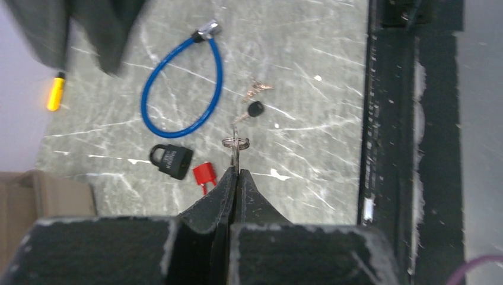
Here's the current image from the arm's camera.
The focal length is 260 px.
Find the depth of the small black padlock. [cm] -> 45.1
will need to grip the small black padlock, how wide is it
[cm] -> 5.0
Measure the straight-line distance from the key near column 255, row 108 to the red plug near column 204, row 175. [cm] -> 14.6
